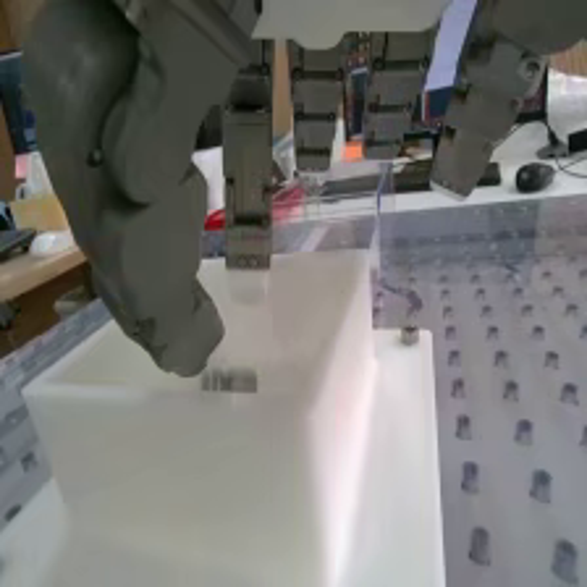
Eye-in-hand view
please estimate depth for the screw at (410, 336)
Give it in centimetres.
23.0
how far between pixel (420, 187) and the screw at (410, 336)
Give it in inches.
29.2
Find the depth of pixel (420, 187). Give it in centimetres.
89.7
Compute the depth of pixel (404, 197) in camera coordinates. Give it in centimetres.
86.3
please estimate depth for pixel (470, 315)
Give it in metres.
0.252
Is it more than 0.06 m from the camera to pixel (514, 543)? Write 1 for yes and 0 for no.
1
